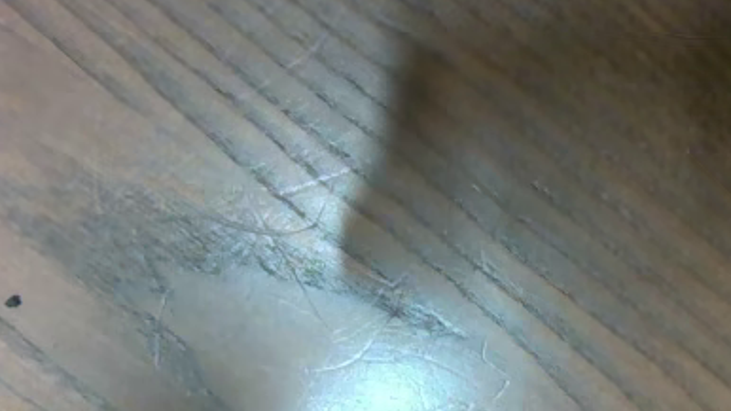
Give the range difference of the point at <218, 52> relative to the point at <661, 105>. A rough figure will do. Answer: 2 cm
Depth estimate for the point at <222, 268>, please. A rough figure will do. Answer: 15 cm
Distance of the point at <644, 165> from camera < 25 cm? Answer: yes
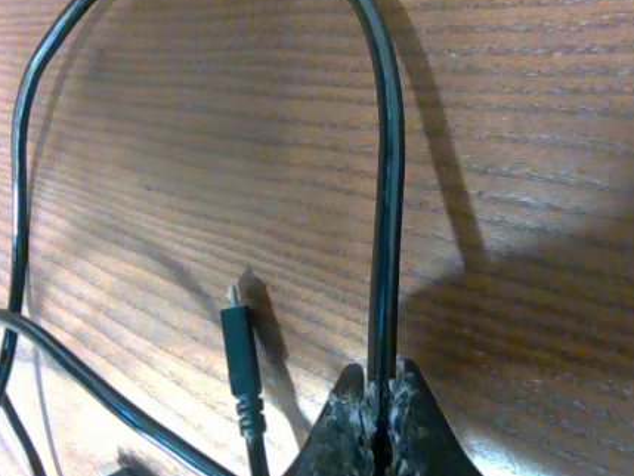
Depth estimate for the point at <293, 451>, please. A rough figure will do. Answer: 12 cm
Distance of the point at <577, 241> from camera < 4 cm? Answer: no
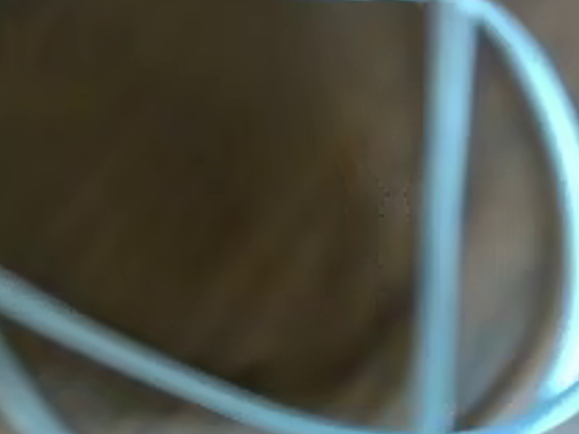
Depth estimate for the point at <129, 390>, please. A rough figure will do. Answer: 13 cm
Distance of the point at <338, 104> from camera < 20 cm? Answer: yes
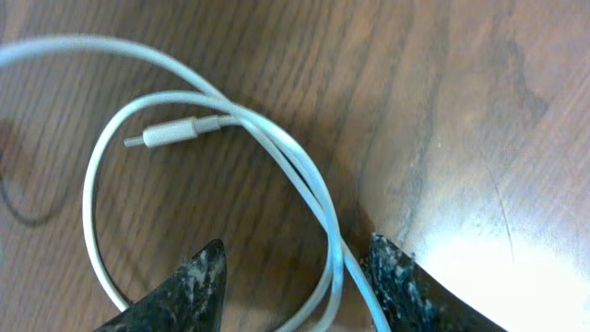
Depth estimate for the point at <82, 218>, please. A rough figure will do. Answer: 12 cm
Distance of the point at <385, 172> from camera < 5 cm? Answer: no
